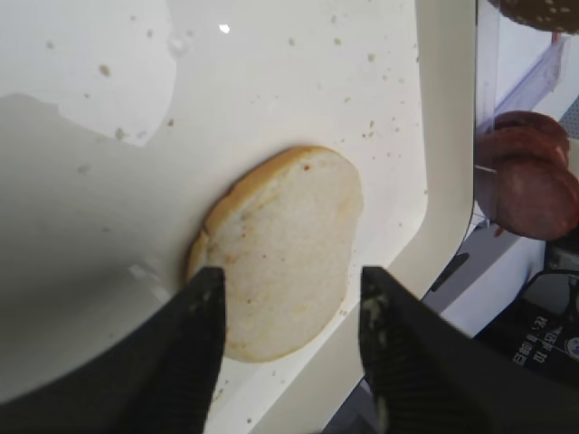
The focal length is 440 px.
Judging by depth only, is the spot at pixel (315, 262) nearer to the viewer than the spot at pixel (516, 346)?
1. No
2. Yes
2
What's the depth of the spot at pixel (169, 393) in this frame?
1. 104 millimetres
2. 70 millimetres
2
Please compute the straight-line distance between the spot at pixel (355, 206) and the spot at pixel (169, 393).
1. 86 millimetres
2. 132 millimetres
2
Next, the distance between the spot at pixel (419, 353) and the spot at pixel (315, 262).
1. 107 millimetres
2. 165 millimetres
1
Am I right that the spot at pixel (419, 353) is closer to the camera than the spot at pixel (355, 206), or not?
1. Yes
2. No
1
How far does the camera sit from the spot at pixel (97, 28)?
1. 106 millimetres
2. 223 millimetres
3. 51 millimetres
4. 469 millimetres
1
